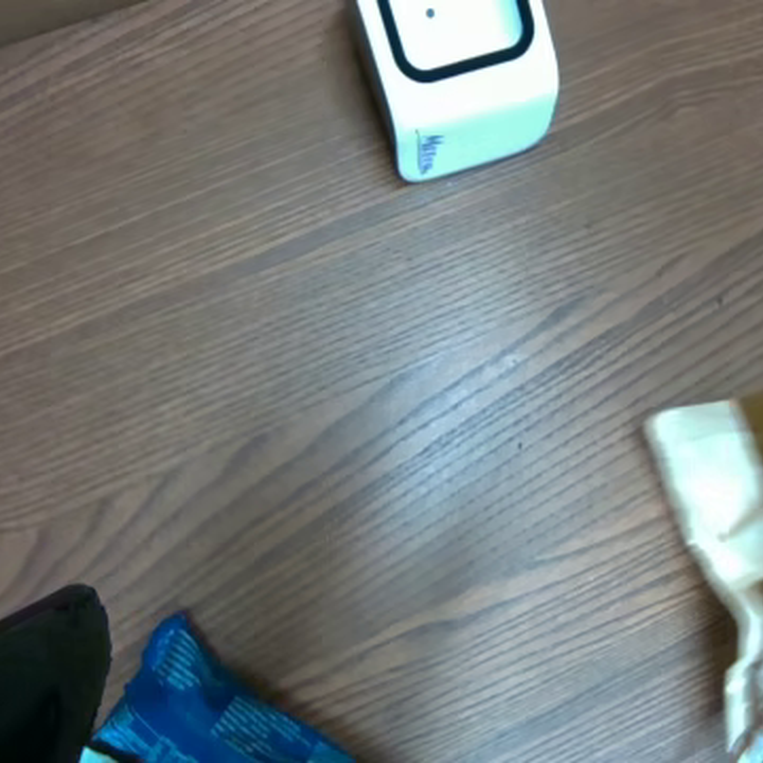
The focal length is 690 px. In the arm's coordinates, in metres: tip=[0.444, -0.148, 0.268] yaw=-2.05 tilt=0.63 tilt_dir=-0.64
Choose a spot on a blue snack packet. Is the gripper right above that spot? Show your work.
Blue snack packet: pixel (187, 719)
Going straight down, the gripper lands at: (398, 531)
Offset right in the image ≈ -0.093 m
Offset up in the image ≈ -0.080 m
Image right, in the arm's axes = (cos(yaw), sin(yaw)) = (cos(-2.05), sin(-2.05)) = (-0.461, -0.887)
Image up, in the arm's axes = (-sin(yaw), cos(yaw)) = (0.887, -0.461)
Move = offset right · image right + offset up · image up = -0.093 · (-0.461, -0.887) + (-0.080) · (0.887, -0.461) = (-0.028, 0.119) m
New position = tip + move = (0.444, -0.148) + (-0.028, 0.119) = (0.416, -0.029) m
Distance to move = √((-0.028)² + 0.119²) = 0.122 m
Lined up (within 0.02 m)? 0.122 ≥ 0.02, so no
